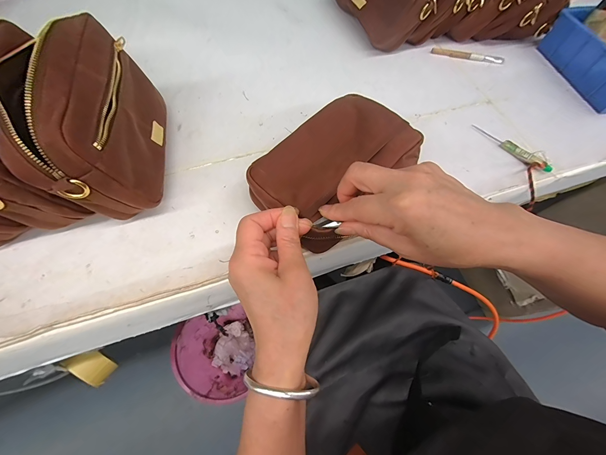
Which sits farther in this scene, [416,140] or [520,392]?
[520,392]

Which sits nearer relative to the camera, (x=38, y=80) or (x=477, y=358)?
(x=38, y=80)

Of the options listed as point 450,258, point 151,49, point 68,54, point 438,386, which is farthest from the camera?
point 151,49

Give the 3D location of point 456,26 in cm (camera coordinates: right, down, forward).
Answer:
(27.1, -35.4, 49.0)

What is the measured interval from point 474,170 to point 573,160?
0.156 meters

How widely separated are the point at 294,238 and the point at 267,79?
13.11 inches

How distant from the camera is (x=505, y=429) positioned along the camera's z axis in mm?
221

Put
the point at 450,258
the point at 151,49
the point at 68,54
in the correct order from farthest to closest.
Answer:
the point at 151,49 → the point at 68,54 → the point at 450,258

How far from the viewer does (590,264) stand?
215 millimetres

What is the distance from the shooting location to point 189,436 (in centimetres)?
102.0

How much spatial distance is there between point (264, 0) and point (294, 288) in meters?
0.611

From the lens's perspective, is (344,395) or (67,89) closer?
(67,89)

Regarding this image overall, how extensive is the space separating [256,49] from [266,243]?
0.401 m

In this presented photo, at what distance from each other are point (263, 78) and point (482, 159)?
0.357m

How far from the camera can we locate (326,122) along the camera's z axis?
0.322m

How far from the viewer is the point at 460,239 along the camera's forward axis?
19.1cm

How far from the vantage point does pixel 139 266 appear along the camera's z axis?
11.71 inches

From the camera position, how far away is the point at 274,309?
0.661ft

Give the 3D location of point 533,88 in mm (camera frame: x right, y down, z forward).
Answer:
(393, -237, 474)

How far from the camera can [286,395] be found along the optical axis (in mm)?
202

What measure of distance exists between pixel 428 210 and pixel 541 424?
0.191 metres

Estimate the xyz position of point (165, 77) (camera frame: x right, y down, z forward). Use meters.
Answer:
(-0.213, -0.231, 0.431)

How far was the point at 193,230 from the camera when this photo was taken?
12.69 inches
